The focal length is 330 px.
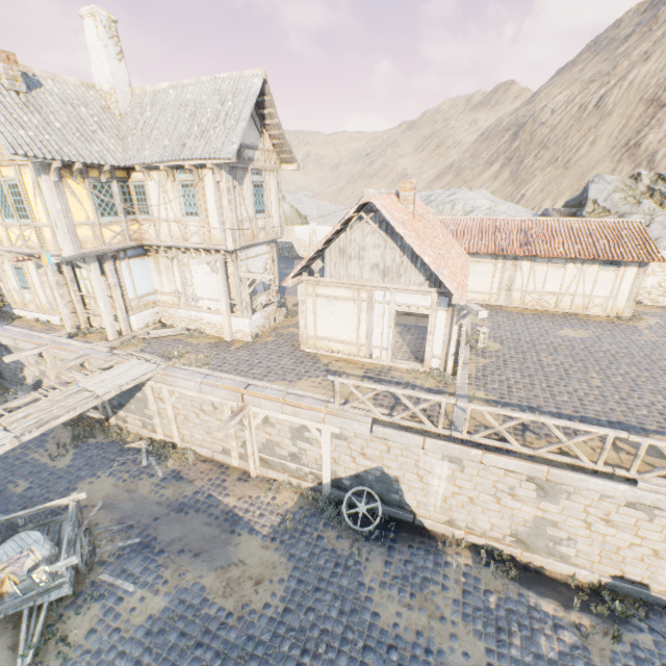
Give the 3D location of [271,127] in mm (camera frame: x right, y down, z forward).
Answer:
(-2546, -8453, 13695)

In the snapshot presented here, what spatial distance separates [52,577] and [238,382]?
6086 millimetres

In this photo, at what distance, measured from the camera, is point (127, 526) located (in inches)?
398

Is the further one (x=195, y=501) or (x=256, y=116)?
(x=256, y=116)

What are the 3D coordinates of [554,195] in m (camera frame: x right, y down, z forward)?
(29.01, -18.09, 43.69)

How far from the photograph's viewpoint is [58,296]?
14.5m

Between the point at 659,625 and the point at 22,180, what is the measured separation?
21.7m

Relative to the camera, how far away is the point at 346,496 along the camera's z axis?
10.4 m

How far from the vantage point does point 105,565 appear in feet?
29.7

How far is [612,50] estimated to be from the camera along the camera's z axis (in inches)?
2388

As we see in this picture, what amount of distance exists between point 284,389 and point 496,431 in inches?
252

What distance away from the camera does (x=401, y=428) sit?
30.2 feet

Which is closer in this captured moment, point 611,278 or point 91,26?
point 91,26

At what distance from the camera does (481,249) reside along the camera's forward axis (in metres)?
17.6

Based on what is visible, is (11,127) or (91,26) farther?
(91,26)

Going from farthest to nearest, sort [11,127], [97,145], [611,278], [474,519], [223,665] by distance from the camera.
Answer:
[611,278] → [97,145] → [11,127] → [474,519] → [223,665]

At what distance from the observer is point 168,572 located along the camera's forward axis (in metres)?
8.87

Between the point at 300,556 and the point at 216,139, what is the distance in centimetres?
1342

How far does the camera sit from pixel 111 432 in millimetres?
13805

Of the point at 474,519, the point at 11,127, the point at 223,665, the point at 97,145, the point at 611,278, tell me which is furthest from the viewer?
the point at 611,278

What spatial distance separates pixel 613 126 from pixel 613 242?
44.0 m

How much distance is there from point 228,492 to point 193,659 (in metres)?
4.37

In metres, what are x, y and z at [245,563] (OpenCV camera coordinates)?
(-2.38, 6.24, 9.01)
